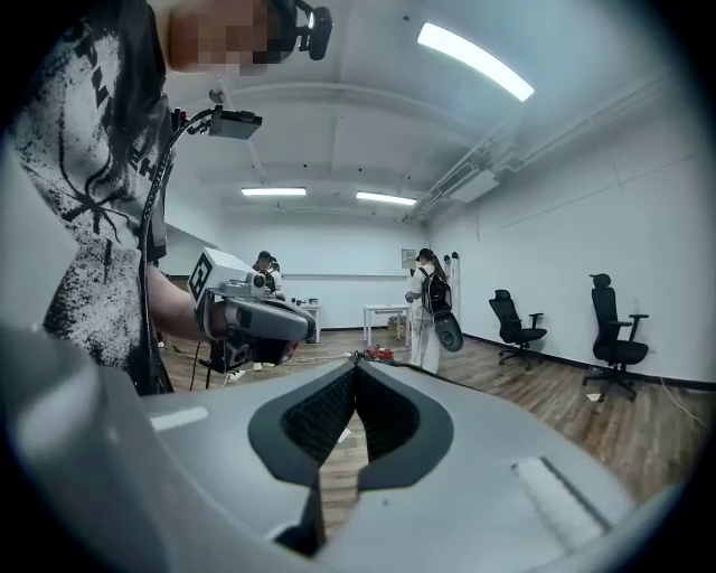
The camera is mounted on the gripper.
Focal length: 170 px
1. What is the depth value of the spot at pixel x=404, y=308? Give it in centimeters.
That's 297.0 centimeters.
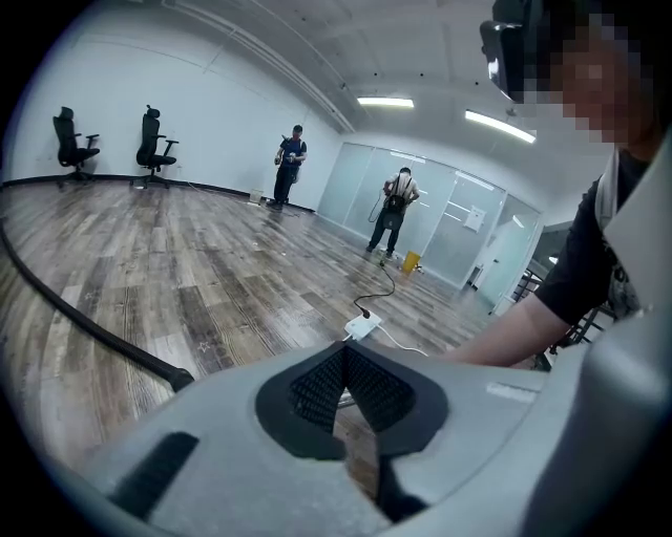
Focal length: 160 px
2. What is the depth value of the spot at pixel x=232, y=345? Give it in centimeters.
That's 38.9 centimeters.
